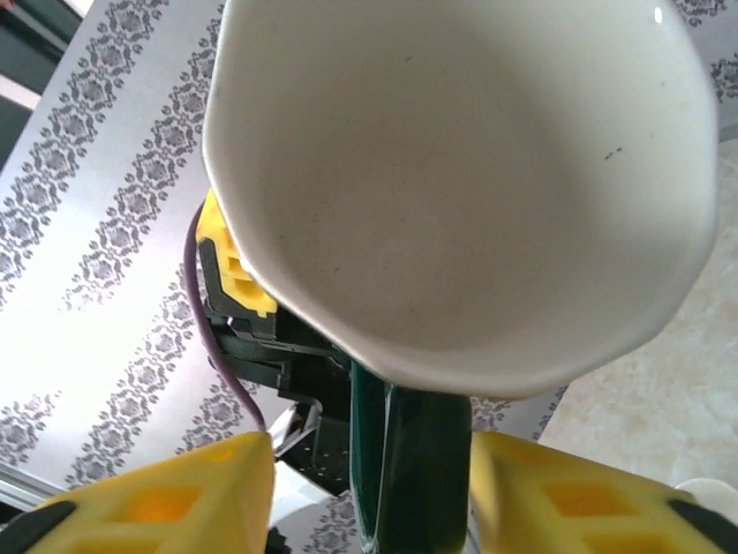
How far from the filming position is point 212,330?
0.280 meters

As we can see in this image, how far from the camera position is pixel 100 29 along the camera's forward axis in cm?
67.4

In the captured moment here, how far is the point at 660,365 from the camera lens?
0.584m

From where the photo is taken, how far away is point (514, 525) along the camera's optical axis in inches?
2.64

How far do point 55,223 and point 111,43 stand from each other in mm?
286

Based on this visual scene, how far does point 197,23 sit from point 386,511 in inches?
31.22

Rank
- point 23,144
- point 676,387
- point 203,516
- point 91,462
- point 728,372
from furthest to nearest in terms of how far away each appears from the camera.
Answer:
point 91,462, point 23,144, point 676,387, point 728,372, point 203,516

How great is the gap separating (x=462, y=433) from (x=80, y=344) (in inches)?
30.95

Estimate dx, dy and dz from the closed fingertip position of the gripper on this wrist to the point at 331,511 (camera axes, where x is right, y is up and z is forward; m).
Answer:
(-0.064, -0.348, 0.660)

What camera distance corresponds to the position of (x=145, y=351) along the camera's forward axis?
28.52 inches

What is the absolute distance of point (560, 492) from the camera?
70 millimetres

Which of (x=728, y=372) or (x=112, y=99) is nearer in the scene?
(x=728, y=372)

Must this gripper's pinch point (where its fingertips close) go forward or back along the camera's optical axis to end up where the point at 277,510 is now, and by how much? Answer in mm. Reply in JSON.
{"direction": "forward", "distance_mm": 268}

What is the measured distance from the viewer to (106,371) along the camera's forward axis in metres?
0.720

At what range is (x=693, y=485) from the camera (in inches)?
15.00

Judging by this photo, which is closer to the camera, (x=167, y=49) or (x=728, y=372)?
(x=728, y=372)

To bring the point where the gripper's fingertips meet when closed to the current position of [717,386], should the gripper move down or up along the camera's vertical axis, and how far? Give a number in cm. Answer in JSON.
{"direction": "down", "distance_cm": 8.0}

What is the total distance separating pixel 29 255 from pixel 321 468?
639mm

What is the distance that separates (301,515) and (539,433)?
43.6 cm

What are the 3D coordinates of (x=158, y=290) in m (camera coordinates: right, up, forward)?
(-0.335, -0.013, 0.718)

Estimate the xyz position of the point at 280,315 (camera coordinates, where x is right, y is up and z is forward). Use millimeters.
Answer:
(-36, -14, 184)

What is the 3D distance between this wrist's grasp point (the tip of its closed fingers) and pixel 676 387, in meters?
0.593

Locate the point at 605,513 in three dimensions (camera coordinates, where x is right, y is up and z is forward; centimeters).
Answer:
(3.6, -3.6, 6.9)

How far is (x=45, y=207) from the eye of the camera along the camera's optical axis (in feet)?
2.249

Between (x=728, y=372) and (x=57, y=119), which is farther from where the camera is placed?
(x=57, y=119)

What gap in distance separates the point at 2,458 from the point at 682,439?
96.4 cm

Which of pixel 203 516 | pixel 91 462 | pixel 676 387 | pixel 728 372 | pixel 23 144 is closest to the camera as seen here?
pixel 203 516
